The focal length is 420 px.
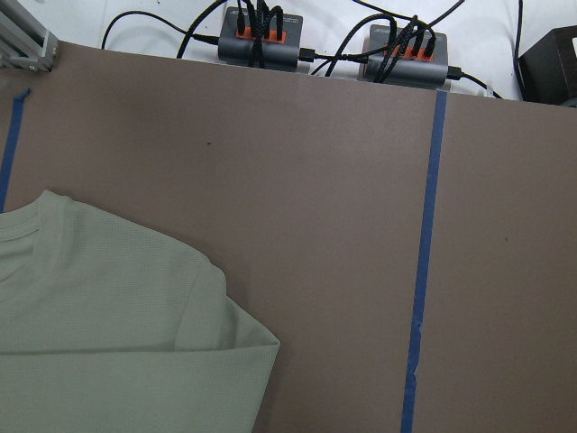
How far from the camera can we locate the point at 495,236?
391mm

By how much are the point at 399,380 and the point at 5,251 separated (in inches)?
14.98

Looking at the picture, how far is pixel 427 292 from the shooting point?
385 mm

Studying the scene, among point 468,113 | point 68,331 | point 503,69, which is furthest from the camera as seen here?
point 503,69

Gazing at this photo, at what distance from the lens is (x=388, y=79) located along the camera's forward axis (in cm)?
49.2

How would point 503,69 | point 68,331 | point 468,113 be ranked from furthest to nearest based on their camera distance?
point 503,69 > point 468,113 > point 68,331

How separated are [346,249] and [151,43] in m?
0.347

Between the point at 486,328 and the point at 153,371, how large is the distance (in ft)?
0.998

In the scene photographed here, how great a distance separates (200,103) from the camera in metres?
0.401

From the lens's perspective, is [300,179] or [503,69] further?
[503,69]

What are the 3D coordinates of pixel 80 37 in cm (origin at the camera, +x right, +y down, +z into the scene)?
(-25.4, -21.6, 50.5)

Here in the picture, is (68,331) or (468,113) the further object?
(468,113)

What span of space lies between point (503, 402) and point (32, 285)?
0.442 m

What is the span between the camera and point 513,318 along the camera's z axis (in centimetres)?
38.3

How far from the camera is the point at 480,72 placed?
20.14 inches

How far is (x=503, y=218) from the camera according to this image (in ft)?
1.289

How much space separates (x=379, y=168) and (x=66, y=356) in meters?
0.333

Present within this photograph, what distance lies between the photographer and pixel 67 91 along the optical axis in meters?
0.400

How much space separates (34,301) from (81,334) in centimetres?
5.3

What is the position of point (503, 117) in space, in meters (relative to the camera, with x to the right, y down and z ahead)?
(0.207, -0.094, 0.402)

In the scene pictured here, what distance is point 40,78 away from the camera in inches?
15.77

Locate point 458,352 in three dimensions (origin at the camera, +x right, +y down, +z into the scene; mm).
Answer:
(154, 125, 379)

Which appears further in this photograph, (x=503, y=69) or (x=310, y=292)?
(x=503, y=69)
